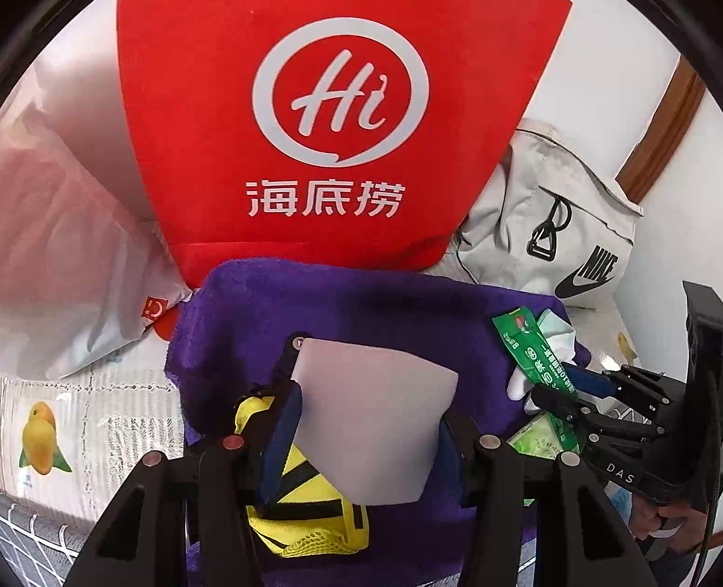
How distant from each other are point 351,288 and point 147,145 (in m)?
0.168

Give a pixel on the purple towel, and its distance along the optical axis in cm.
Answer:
(365, 308), 22.1 cm

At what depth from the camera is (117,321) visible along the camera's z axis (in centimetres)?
14.5

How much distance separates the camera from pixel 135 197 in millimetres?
146

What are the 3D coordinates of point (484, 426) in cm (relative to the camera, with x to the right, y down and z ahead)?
(9.7, 10.3, 19.3)

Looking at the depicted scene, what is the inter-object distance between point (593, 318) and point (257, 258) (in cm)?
44.7

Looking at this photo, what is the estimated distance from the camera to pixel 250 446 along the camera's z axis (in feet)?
0.233

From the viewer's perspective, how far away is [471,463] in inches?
2.68

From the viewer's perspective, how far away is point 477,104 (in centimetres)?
12.6

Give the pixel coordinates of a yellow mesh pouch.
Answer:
(314, 503)

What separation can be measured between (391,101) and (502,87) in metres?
0.068

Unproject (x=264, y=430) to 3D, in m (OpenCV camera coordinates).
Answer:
(-0.031, 0.043, 0.079)

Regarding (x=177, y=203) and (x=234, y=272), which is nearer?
(x=177, y=203)

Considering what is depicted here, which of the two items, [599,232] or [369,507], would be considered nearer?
[369,507]

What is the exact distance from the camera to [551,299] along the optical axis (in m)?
0.256

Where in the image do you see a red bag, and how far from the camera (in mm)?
(338, 122), 126 mm

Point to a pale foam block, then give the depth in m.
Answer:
(372, 424), 0.092 m

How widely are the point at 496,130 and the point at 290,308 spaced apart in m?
0.187

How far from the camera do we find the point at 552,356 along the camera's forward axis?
0.626 ft

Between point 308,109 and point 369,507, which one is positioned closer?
point 308,109

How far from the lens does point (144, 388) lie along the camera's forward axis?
155mm
